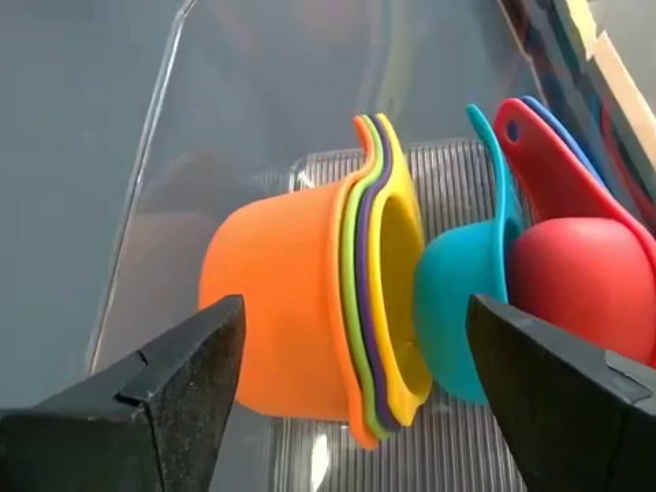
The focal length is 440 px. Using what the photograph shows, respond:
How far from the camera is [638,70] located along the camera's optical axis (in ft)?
0.605

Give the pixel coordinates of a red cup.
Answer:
[586,279]

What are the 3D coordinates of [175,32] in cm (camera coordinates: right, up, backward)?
(-10.9, 15.2, -31.2)

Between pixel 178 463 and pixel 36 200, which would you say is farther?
pixel 36 200

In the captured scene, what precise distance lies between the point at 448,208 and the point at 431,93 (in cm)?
6.8

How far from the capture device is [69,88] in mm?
323

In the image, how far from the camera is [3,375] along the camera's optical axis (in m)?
0.220

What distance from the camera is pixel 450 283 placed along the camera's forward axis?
0.132 m

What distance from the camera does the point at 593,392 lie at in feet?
0.211

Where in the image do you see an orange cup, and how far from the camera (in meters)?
(279, 315), 0.120 meters

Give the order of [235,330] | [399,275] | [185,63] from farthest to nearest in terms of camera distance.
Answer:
[185,63], [399,275], [235,330]

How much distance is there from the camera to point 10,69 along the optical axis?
36.0 cm

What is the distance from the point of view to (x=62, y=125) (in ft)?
0.999

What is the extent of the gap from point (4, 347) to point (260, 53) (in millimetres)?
219

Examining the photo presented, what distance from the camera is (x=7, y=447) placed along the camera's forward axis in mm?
36

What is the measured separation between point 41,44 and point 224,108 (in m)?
0.221

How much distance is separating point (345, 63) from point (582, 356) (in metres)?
0.217

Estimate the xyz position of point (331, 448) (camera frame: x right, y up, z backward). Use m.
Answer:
(0.001, -0.073, -0.159)

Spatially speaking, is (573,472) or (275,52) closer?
(573,472)

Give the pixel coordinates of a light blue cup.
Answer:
[457, 308]
